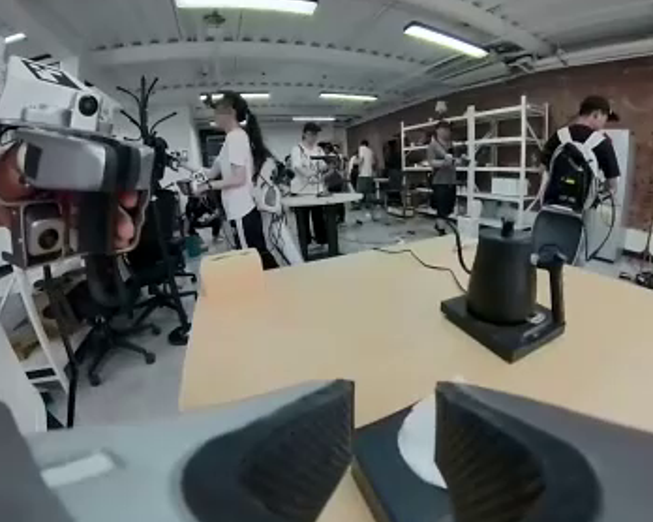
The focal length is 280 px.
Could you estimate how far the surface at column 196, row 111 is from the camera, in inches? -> 226.6 in from the camera.
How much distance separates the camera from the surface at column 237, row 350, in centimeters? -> Close to 51.7 cm.
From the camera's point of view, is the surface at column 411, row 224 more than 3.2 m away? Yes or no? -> yes
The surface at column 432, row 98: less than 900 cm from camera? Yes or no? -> yes
